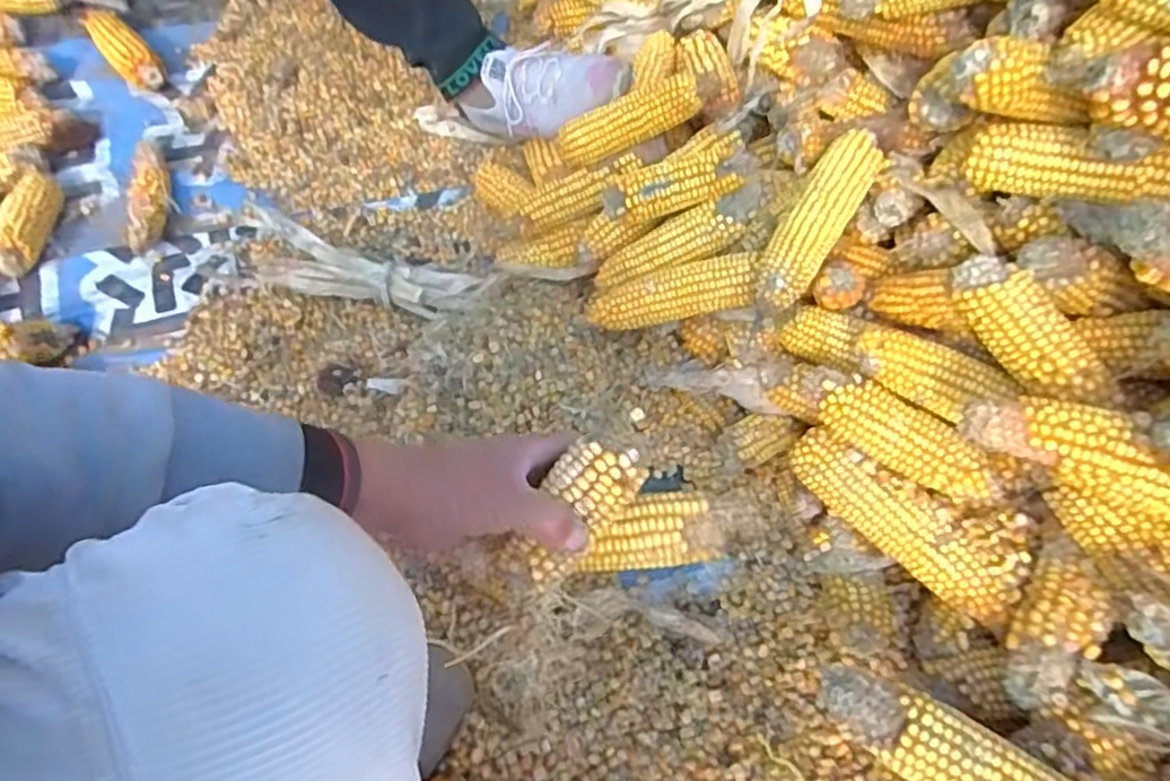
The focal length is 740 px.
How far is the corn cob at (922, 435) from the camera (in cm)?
54.9
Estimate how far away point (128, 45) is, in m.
0.931
